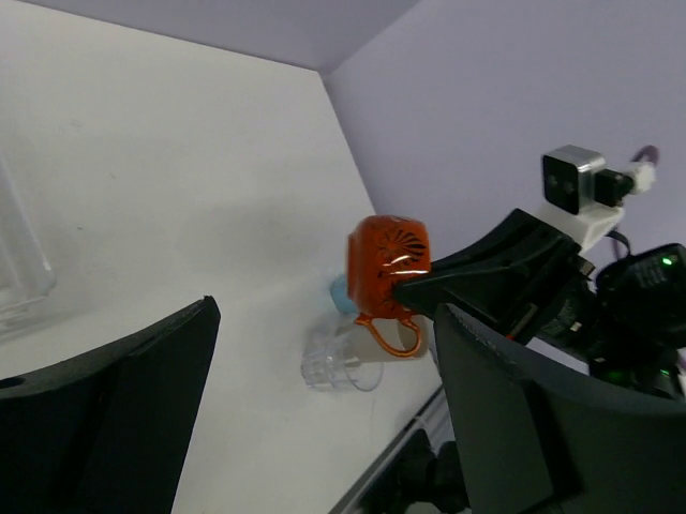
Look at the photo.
Is 9.1 inches more than the distance from the fingertips to the cup at (389, 252)? Write 1 for yes and 0 for no. -> 1
